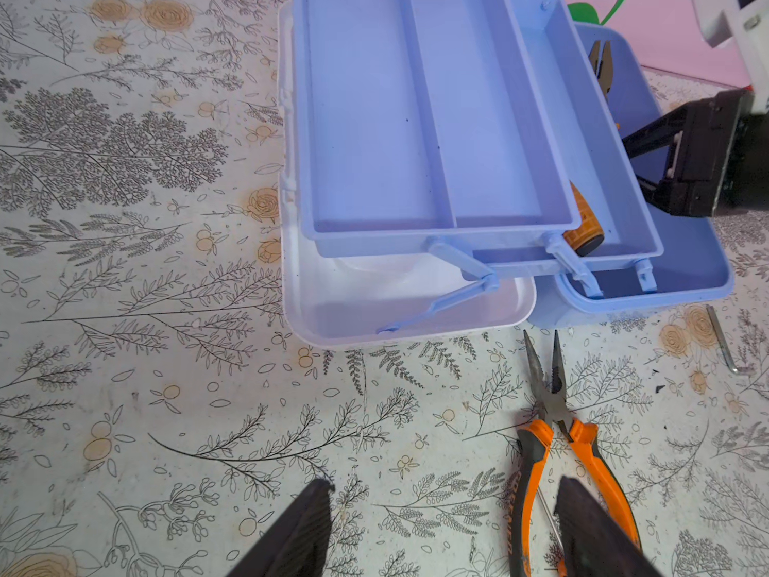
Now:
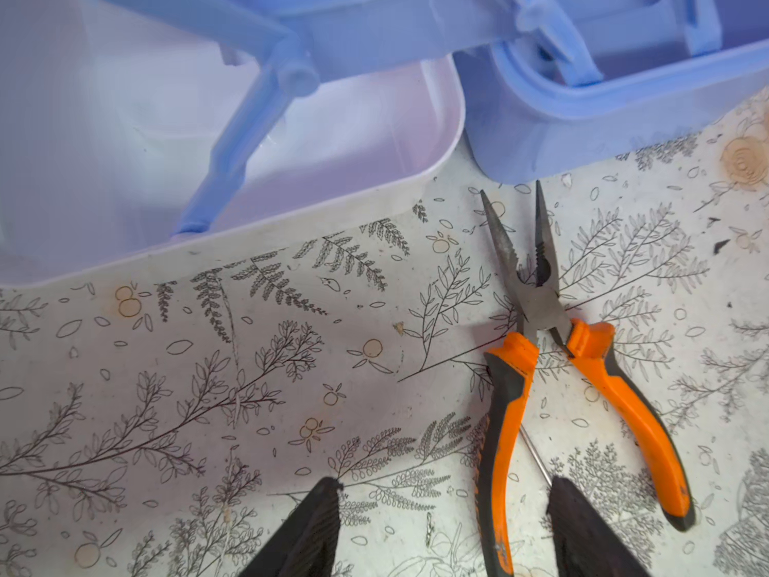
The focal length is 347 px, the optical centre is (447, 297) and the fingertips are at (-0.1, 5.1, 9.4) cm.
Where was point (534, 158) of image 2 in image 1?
[557, 319]
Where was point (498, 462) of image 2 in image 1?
[526, 500]
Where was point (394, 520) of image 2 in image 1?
[450, 538]
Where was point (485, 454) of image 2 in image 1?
[518, 494]
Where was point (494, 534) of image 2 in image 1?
[521, 548]
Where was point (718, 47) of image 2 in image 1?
[655, 290]
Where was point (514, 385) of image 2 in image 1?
[539, 451]
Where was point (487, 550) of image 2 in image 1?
[514, 562]
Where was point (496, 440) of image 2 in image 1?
[526, 485]
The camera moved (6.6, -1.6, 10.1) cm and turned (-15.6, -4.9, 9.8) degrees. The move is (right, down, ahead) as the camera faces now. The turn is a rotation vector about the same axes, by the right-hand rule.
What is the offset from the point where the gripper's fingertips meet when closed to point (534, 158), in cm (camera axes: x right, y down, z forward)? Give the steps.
Same point in image 1: (557, 319)
Lens distortion: small
Corrected for the turn = (557, 319) rotated by (15.6, 4.9, -9.8) degrees = (588, 200)
Shift in x = 588 - 534 = 54 px
Pixels from centre = 588 - 447 = 141 px
Depth = (focal length · move right - pixels from centre · move ahead) / shift = (347 · 6.6 - 141 · 10.1) / 54 = (2290.2 - 1424.1) / 54 = 866.1 / 54 = 16.0 cm
Right of the camera ≈ 4.1 cm
Down from the camera ≈ -6.1 cm
From the fingertips = (right, down, depth) - fingertips = (4.1, -6.1, 16.0) - (-0.1, 5.1, 9.4) = (4.2, -11.2, 6.6) cm
Between the fingers? no
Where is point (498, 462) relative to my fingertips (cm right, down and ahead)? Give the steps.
Same point in image 1: (526, 500)
Lens distortion: small, but non-square pixels can throw off triangulation
Depth by eye ≈ 14.2 cm
Right of the camera ≈ 2.1 cm
Down from the camera ≈ 6.3 cm
From the fingertips = (right, down, depth) - fingertips = (2.1, 6.3, 14.2) - (-0.1, 5.1, 9.4) = (2.2, 1.2, 4.8) cm
Between the fingers? no
